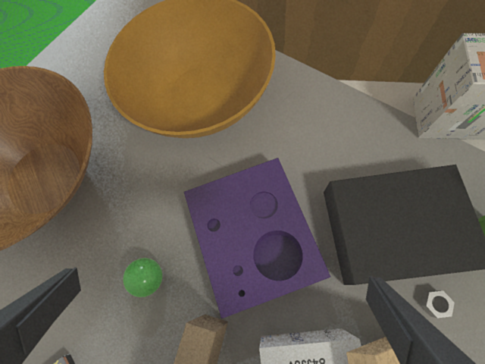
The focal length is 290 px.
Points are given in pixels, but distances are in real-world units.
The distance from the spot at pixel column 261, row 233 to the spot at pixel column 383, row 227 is 9.9 centimetres.
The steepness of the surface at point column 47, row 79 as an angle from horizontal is 59°.
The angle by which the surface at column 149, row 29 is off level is 65°.
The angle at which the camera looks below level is 70°.
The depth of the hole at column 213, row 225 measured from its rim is 0.7 centimetres.
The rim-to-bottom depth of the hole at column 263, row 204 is 0.3 centimetres.
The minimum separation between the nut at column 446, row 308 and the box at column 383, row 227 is 1.3 centimetres.
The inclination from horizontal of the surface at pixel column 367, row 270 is 0°.
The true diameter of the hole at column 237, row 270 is 0.9 centimetres.
